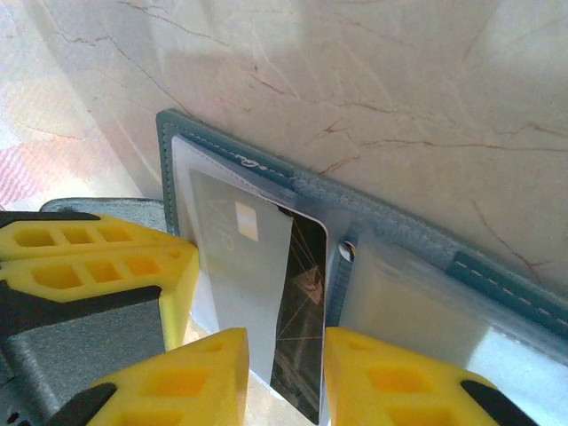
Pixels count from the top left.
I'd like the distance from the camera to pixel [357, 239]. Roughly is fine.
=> 85 mm.
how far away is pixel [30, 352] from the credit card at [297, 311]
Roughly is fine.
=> 66 mm.
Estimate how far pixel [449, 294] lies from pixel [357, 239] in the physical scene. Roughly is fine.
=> 24 mm.
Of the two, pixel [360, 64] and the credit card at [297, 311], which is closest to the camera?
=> Pixel [360, 64].
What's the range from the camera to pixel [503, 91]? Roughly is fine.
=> 58 mm.
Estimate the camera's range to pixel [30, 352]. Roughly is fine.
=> 74 mm.
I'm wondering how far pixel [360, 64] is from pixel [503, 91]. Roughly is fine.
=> 27 mm.
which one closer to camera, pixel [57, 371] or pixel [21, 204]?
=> Pixel [57, 371].
